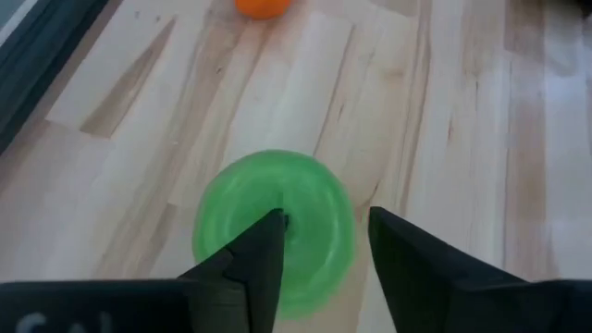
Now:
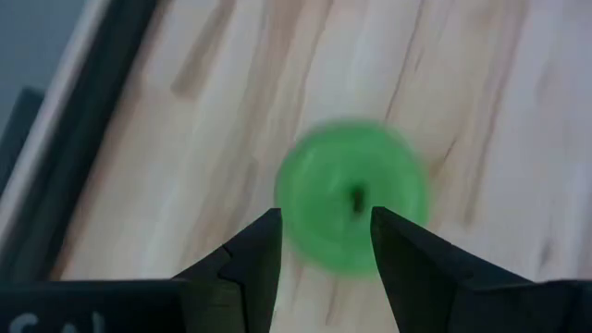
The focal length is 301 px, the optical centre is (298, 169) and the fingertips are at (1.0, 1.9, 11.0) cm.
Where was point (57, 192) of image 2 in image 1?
out of view
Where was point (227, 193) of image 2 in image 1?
[135, 238]
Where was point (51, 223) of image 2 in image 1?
out of view
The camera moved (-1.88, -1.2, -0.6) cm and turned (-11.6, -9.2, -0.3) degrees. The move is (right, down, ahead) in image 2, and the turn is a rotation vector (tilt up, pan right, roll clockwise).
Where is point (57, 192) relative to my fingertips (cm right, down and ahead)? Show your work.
Match in image 1: out of view, so can't triangulate
Depth by eye ≈ 18.4 cm
Right of the camera ≈ -15.0 cm
Down from the camera ≈ 1.4 cm
Offset = (right, down, depth) - fingertips = (-15.0, 1.4, 18.4) - (1.0, 1.9, 11.0) = (-16.0, -0.5, 7.4) cm
Between the fingers? no
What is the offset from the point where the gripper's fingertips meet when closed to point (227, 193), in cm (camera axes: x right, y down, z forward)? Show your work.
Match in image 1: (135, 238)
Lens distortion: small
Corrected for the turn = (135, 238) rotated by (11.6, 9.2, 0.3) degrees = (196, 173)
Disparity in x = 196 - 227 = -31 px
Pixels from centre = 196 - 298 = -102 px
Depth = (focal length * move right - pixels from centre * move ahead) / disparity = (301 * (-1.88) - (-102) * (-0.6)) / (-31) = (-565.88 - 61.2) / (-31) = -627.08 / (-31) = 20.2 cm
Right of the camera = (x - centre x) * depth / focal length = (227 - 298) * 20.2 / 301 = -4.8 cm
Down from the camera = (y - centre y) * depth / focal length = (193 - 169) * 20.2 / 301 = 1.6 cm
Offset = (right, down, depth) - fingertips = (-4.8, 1.6, 20.2) - (1.0, 1.9, 11.0) = (-5.8, -0.3, 9.2) cm
Between the fingers? no
